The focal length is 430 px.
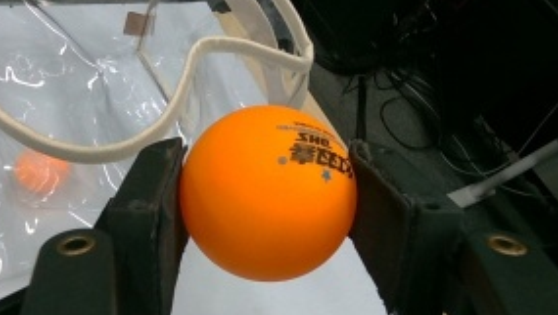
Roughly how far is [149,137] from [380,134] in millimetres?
1539

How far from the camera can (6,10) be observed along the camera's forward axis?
14.63 inches

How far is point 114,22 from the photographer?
44.7 cm

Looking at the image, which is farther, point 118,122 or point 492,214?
point 492,214

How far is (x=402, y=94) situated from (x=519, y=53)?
1.587 feet

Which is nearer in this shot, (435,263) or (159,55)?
(435,263)

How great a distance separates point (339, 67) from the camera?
5.546 feet

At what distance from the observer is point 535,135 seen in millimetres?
1619

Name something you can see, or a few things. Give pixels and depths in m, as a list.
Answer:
- ball (40, 175): 0.330 m

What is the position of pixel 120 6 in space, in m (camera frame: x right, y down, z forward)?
(-0.169, -0.161, 0.433)

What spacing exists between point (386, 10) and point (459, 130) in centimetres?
51.8

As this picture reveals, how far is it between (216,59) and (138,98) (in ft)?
0.410

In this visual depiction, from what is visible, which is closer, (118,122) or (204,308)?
(204,308)

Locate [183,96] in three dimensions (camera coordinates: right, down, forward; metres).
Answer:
(-0.044, -0.027, 0.189)

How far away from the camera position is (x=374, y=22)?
158.1 cm

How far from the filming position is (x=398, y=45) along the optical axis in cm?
179.8

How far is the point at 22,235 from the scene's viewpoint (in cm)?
30.3

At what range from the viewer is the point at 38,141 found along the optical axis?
13.9cm
